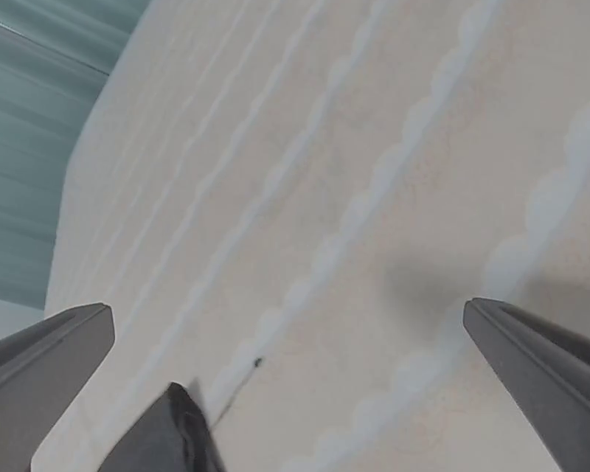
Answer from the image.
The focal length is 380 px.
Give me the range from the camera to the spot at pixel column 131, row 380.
From where the picture was taken, the spot at pixel column 131, row 380 is about 35.8 cm away.
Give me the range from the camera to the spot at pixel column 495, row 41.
From where the picture was taken, the spot at pixel column 495, row 41 is about 14.6 cm away.
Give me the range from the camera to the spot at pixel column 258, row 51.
From where the picture was taken, the spot at pixel column 258, row 51 is about 31.7 cm away.
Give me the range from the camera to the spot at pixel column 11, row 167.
From where the picture was taken, the spot at pixel column 11, row 167 is about 152.3 cm away.
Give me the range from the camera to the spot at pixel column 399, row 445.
From where the picture was taken, the spot at pixel column 399, row 445 is about 15.3 cm away.
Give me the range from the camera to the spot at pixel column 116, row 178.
From where the picture was taken, the spot at pixel column 116, row 178 is about 59.0 cm away.
